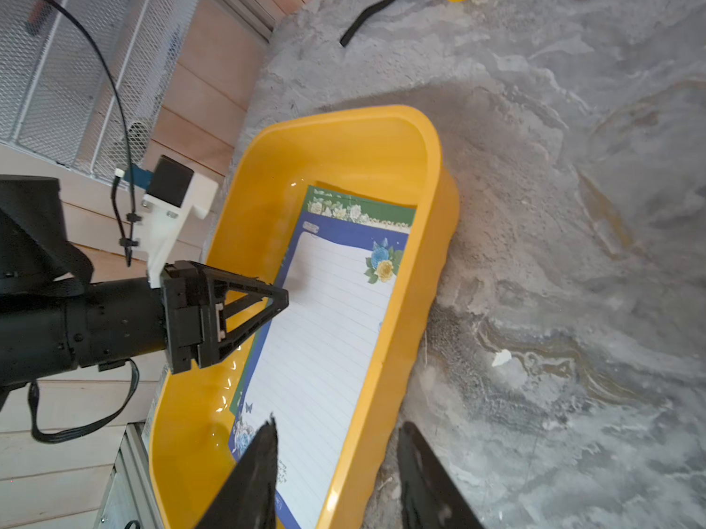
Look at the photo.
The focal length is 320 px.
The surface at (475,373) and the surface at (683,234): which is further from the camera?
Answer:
the surface at (475,373)
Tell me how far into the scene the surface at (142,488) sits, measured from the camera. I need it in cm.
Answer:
46 centimetres
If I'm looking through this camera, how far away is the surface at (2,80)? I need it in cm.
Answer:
34 centimetres
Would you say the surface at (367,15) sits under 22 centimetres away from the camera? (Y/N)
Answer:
N
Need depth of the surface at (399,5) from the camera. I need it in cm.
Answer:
34 centimetres
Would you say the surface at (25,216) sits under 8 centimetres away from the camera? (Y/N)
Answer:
N
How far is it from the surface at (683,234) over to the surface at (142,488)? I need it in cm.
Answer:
65 centimetres
